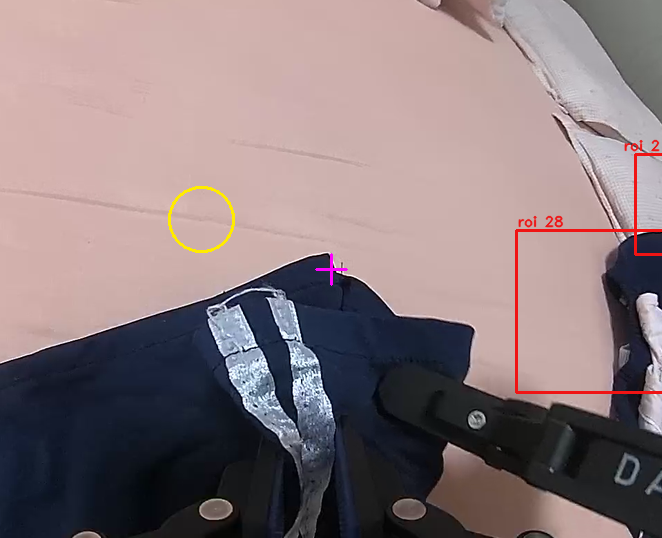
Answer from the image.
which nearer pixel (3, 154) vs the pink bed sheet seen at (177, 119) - Pixel (3, 154).
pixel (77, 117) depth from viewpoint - 0.20m.
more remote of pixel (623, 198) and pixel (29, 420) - Pixel (623, 198).
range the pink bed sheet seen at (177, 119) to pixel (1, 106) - 0.11m.
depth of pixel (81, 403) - 0.13m.
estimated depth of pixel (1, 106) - 0.18m.
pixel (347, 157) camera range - 0.27m.
